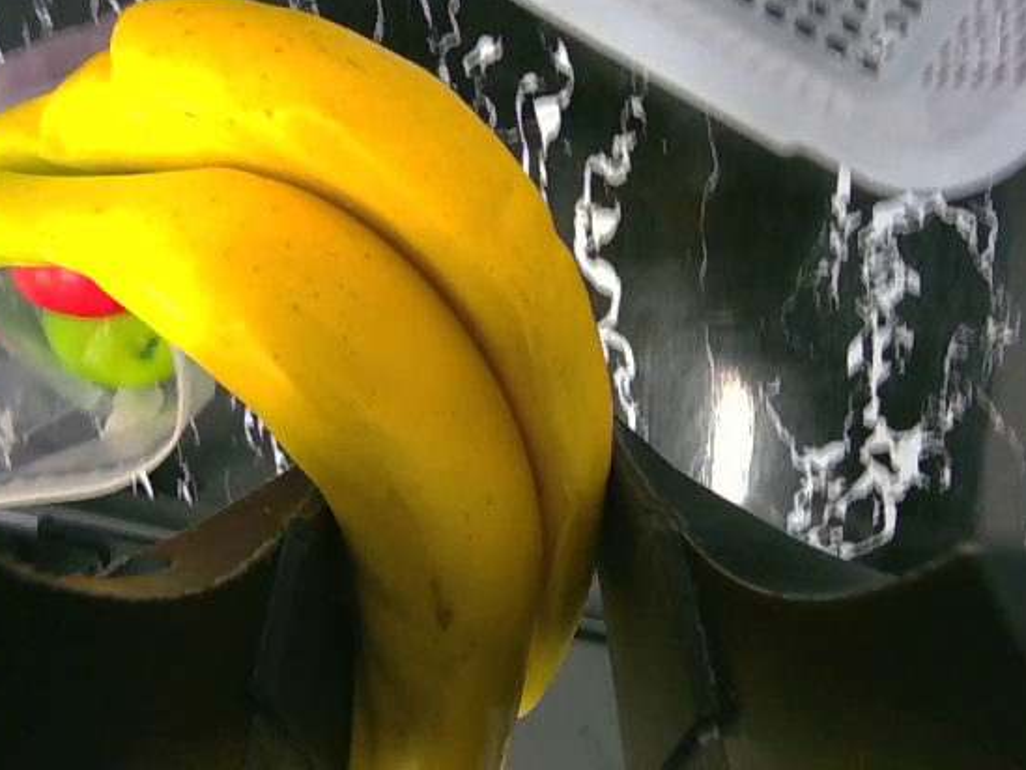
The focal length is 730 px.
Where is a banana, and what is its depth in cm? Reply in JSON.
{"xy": [307, 316], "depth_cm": 8.3}
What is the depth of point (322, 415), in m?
0.084
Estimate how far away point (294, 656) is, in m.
0.082
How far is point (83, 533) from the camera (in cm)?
54.4
